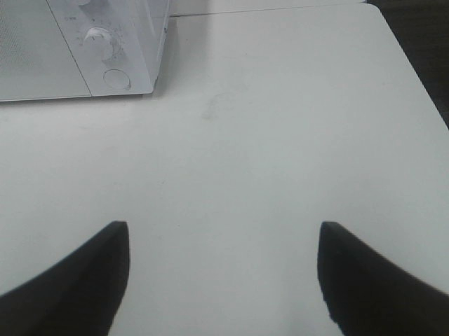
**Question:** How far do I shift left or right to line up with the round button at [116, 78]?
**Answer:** left by 14.6 cm

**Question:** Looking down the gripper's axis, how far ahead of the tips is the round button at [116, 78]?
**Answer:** 40.8 cm

